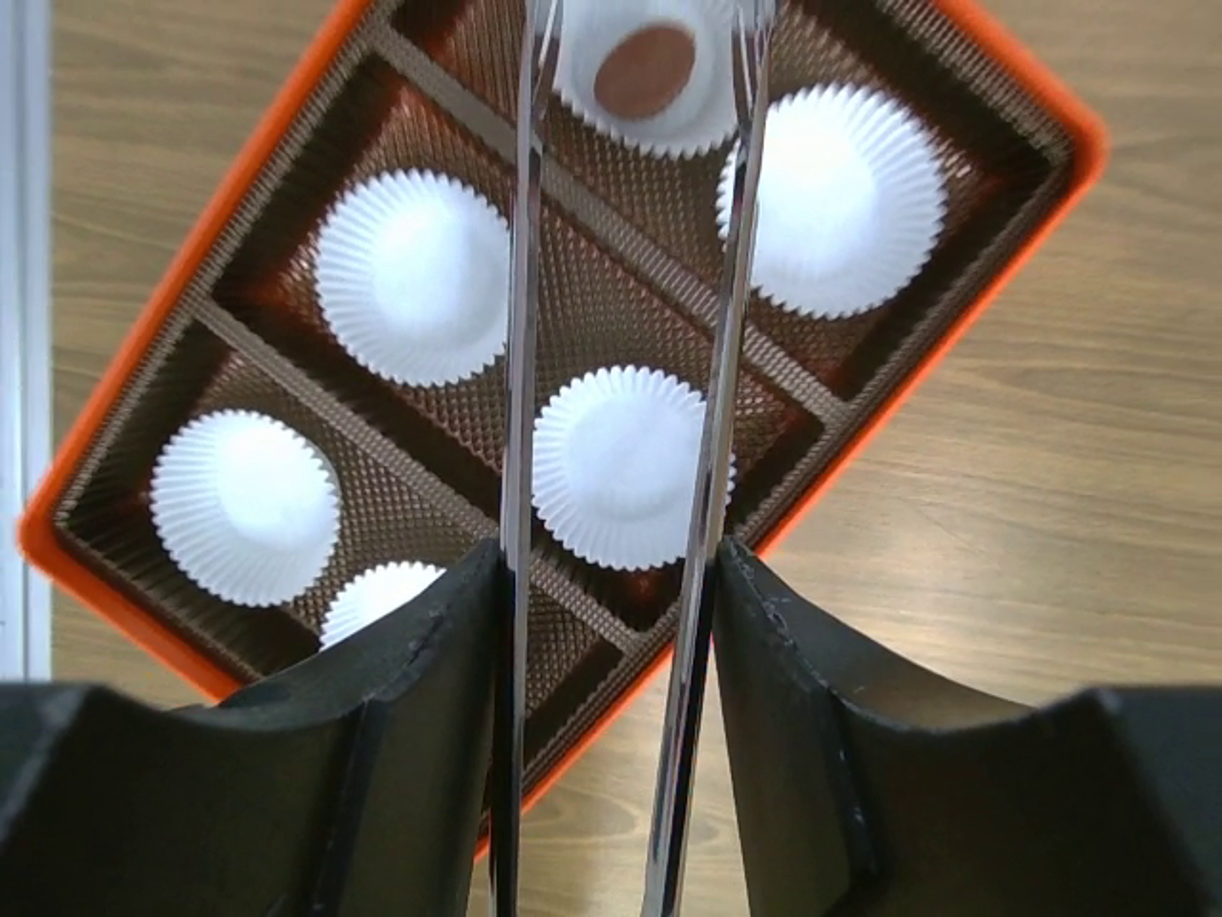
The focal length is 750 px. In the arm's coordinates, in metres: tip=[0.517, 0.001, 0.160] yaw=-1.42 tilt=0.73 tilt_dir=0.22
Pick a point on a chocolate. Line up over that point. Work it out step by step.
Chocolate: pixel (642, 77)
Going straight down, the gripper lands at: (633, 465)
Offset right in the picture ≈ 0.003 m
Offset up in the picture ≈ 0.127 m
Picture right, in the arm's axes = (cos(yaw), sin(yaw)) = (cos(-1.42), sin(-1.42)) = (0.150, -0.989)
Picture up, in the arm's axes = (-sin(yaw), cos(yaw)) = (0.989, 0.150)
Move = offset right * picture right + offset up * picture up = 0.003 * (0.150, -0.989) + 0.127 * (0.989, 0.150) = (0.126, 0.016) m
Goal = tip + move = (0.517, 0.001) + (0.126, 0.016) = (0.643, 0.017) m
Distance to move = sqrt(0.126^2 + 0.016^2) = 0.127 m
Already lined up (within 0.02 m)? 0.127 >= 0.02, so no
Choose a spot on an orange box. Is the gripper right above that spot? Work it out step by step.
Orange box: pixel (117, 606)
Going straight down, the gripper lands at: (633, 465)
Offset right in the picture ≈ -0.181 m
Offset up in the picture ≈ -0.047 m
Picture right, in the arm's axes = (cos(yaw), sin(yaw)) = (cos(-1.42), sin(-1.42)) = (0.150, -0.989)
Picture up, in the arm's axes = (-sin(yaw), cos(yaw)) = (0.989, 0.150)
Move = offset right * picture right + offset up * picture up = -0.181 * (0.150, -0.989) + (-0.047) * (0.989, 0.150) = (-0.074, 0.172) m
Goal = tip + move = (0.517, 0.001) + (-0.074, 0.172) = (0.443, 0.173) m
Distance to move = sqrt((-0.074)^2 + 0.172^2) = 0.187 m
Lined up (within 0.02 m)? 0.187 >= 0.02, so no
